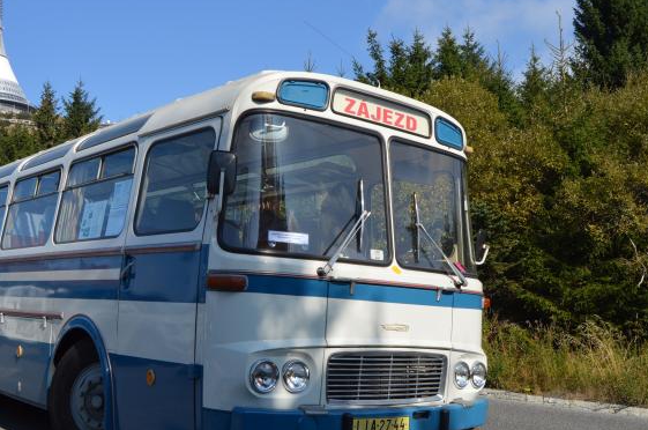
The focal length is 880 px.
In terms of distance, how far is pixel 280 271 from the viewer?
5822mm

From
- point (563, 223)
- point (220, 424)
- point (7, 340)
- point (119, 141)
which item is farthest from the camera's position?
point (563, 223)

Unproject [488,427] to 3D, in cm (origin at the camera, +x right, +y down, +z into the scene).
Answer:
(193, 249, 1041)

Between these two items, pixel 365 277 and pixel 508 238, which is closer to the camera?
pixel 365 277

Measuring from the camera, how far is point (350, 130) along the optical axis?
21.5 ft

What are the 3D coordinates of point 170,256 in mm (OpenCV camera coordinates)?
(-1131, 301, 6446)

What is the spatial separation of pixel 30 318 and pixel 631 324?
1330 centimetres

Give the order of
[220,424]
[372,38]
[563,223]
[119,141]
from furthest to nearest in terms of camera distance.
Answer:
1. [372,38]
2. [563,223]
3. [119,141]
4. [220,424]

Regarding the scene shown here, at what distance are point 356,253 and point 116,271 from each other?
2182mm

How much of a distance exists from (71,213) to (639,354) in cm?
1095

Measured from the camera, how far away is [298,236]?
6.00 m

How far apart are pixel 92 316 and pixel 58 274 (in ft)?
3.33

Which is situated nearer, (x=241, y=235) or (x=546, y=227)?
(x=241, y=235)

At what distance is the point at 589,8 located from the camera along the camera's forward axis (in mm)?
49688

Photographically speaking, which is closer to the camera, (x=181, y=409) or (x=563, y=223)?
(x=181, y=409)

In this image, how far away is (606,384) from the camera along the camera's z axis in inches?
514

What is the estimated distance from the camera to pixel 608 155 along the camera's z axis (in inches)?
845

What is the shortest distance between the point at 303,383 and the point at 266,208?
1186mm

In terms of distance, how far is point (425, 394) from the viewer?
6.50m

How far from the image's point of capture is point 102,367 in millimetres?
7170

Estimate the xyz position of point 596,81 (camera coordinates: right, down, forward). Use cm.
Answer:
(1355, -664, 4350)

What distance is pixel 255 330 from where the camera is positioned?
18.9 feet

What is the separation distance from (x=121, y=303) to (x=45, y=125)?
1919 inches
